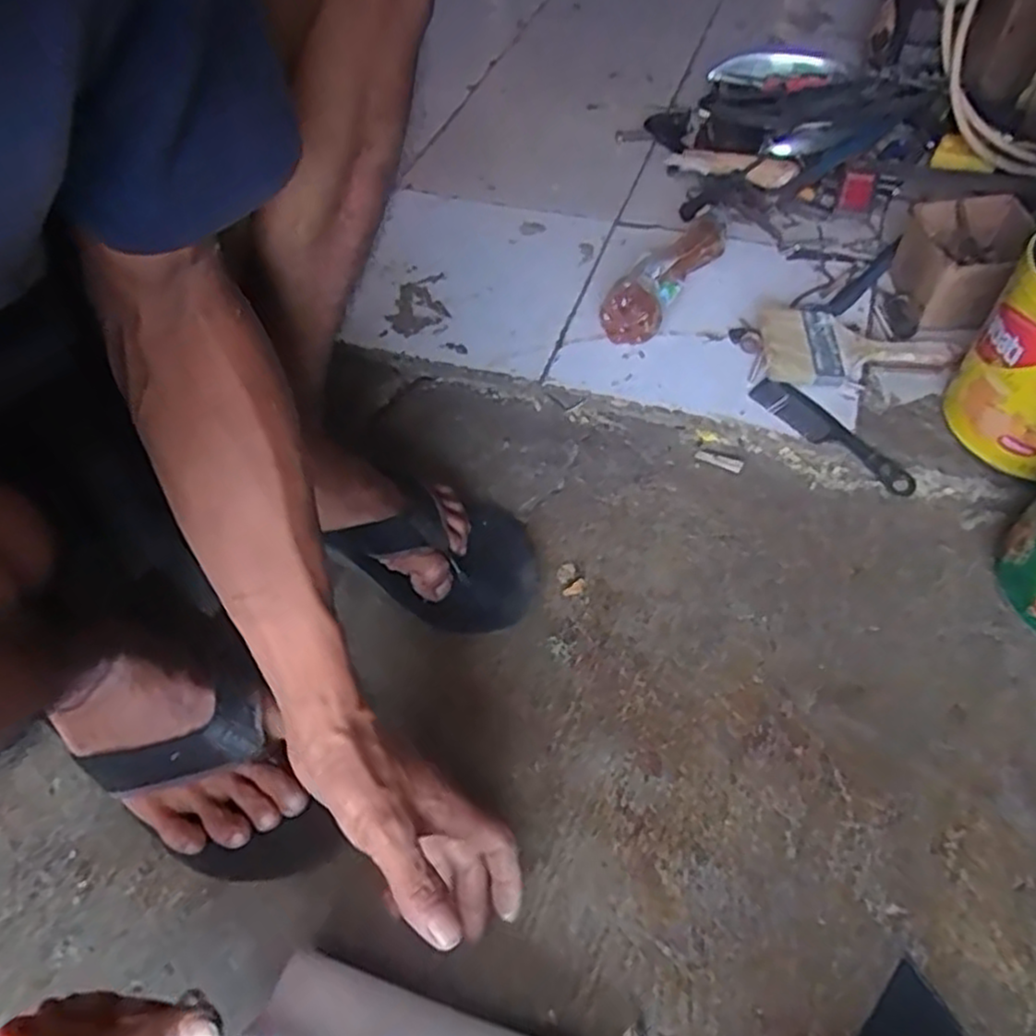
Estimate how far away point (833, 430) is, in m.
0.664
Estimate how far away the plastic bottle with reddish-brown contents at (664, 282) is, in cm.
76.0
